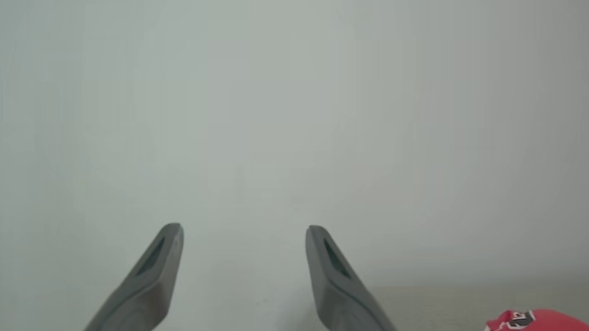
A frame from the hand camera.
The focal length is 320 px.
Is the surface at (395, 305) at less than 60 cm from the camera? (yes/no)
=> yes
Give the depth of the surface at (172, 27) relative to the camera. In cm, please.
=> 47.6 cm
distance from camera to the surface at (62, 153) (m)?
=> 0.501 m
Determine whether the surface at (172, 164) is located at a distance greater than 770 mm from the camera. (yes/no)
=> no
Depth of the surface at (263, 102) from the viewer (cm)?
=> 51.7 cm
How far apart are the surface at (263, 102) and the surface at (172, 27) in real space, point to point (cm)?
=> 17.4 cm
